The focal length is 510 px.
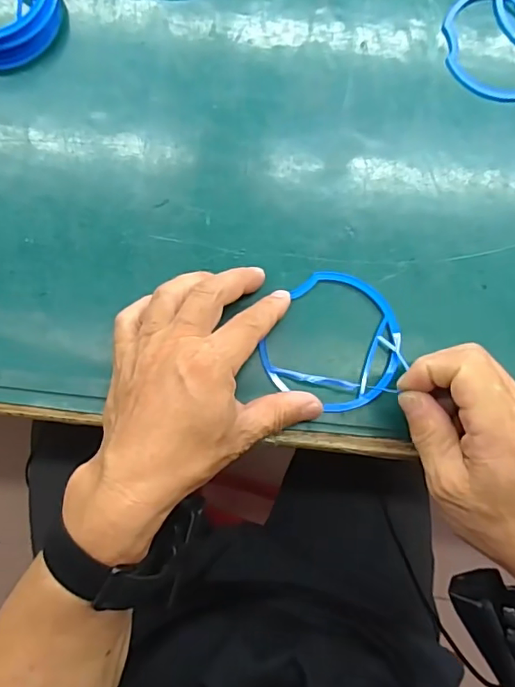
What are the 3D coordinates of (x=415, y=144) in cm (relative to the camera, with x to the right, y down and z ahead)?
(11.4, -14.5, 38.3)

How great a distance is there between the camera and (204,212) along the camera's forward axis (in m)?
0.36

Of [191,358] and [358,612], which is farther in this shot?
[358,612]

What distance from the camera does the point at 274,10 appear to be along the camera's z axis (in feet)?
1.29

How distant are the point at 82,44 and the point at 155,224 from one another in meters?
0.15

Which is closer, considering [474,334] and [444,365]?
[444,365]

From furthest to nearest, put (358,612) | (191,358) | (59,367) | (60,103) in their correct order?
(358,612) > (60,103) > (59,367) > (191,358)

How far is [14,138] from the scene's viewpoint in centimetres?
35.8

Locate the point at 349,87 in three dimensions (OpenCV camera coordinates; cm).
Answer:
(6.7, -18.9, 38.7)

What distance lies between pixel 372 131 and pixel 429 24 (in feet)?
0.33

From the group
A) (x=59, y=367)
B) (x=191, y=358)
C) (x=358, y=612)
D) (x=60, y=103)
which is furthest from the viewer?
(x=358, y=612)

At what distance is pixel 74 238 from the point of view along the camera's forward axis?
349mm

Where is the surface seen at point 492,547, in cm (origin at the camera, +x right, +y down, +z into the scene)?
(12.4, 10.8, 27.9)

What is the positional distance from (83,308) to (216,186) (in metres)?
0.13

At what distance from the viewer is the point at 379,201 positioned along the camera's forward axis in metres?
0.37

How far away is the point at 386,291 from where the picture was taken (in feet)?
1.18

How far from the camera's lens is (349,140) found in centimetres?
38.1

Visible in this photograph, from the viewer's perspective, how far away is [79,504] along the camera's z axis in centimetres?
27.3

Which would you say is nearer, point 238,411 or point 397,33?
point 238,411

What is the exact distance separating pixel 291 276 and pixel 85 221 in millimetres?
149

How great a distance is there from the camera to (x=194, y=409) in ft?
0.91

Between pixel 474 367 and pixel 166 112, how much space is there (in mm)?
272

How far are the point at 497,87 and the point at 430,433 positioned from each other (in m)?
0.27
